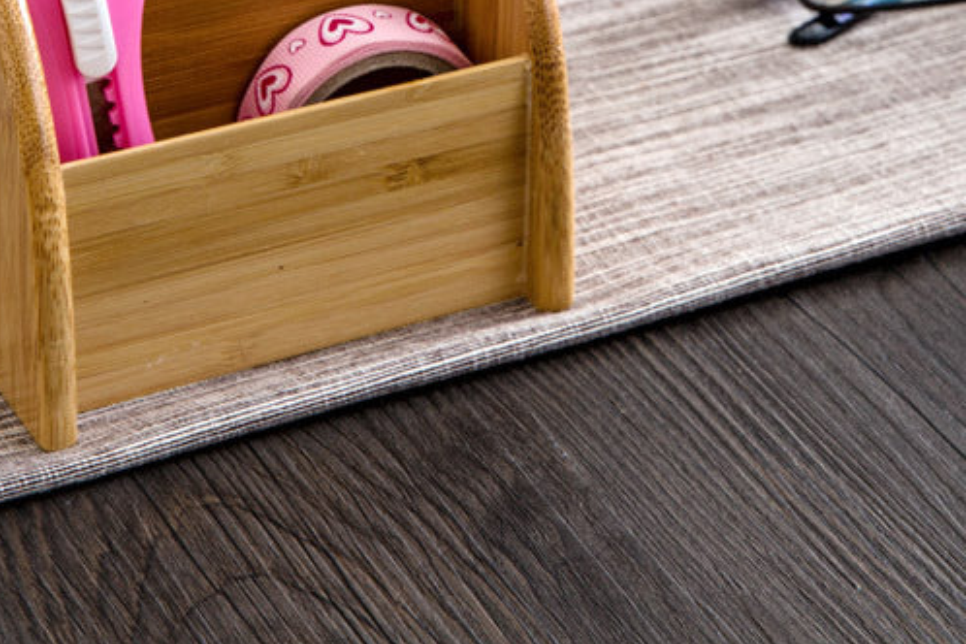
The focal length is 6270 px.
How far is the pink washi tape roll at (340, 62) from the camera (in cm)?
120.8
